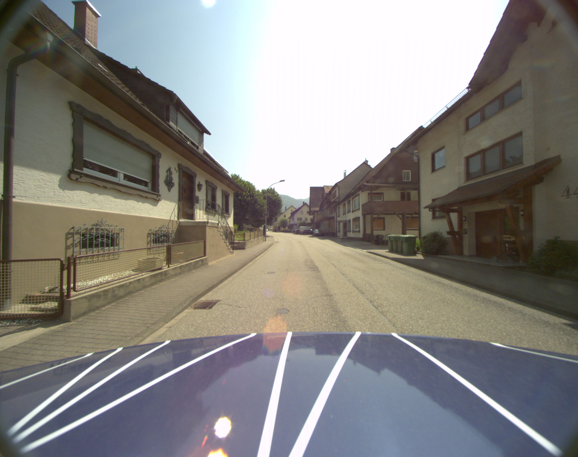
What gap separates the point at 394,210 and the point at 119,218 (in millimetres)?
20039

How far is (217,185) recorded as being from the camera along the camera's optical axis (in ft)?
39.9

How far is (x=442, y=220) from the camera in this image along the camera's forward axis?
11.5 metres

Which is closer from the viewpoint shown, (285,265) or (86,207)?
(86,207)

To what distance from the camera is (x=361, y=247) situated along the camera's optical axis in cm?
1828

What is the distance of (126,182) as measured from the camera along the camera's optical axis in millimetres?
6302

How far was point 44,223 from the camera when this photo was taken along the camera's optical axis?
3.88m

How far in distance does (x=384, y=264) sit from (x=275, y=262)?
539cm

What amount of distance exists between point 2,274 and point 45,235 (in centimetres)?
112

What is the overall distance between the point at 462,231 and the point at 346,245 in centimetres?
1130

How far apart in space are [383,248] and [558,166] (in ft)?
40.5

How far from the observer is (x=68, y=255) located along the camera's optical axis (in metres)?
4.23

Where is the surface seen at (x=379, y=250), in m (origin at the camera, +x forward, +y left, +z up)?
(15.89, -7.00, -1.55)

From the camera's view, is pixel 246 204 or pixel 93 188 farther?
pixel 246 204

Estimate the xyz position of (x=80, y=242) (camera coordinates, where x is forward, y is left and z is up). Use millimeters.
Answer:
(4597, 4758, -256)

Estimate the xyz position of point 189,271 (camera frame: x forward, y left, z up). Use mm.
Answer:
(6714, 3341, -1336)

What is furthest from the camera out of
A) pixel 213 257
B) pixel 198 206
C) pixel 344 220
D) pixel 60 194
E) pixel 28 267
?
pixel 344 220

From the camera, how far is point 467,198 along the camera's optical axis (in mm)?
8190

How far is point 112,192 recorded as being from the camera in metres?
5.23

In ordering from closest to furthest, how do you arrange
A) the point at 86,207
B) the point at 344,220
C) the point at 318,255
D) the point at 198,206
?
the point at 86,207
the point at 198,206
the point at 318,255
the point at 344,220

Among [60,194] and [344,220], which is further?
[344,220]

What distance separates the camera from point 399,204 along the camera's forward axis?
63.1ft

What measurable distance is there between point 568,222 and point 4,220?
13.2m
